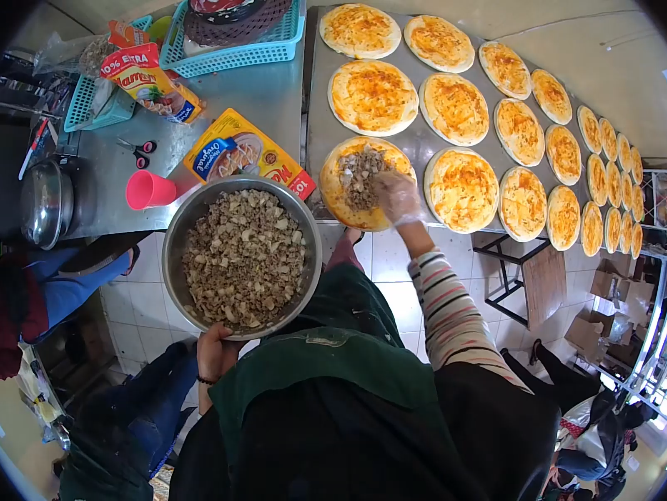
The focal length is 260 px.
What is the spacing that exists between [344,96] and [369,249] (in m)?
0.845

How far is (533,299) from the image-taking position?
2.845ft

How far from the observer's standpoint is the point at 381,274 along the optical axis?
130.1cm

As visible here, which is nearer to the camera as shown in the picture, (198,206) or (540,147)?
(198,206)

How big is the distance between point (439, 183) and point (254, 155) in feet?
1.292

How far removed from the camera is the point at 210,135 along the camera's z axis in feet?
1.449

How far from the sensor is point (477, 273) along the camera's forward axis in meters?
1.282

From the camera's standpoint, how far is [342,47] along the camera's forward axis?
17.88 inches

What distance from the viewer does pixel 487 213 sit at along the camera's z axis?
0.533 metres

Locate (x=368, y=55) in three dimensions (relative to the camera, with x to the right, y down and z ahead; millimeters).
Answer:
(77, -450, 461)

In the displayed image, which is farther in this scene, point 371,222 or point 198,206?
point 371,222

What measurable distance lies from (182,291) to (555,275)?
1347 millimetres

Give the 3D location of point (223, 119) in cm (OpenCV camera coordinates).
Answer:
(-22.4, -27.1, 44.1)

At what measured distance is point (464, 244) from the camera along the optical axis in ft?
4.165

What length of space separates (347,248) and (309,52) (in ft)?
2.377

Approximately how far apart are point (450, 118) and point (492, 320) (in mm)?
1332

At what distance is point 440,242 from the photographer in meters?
1.266

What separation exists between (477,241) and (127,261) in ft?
6.387

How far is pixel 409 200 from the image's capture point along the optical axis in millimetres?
420

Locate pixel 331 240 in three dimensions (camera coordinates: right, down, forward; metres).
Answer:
(-0.010, -0.048, 1.233)
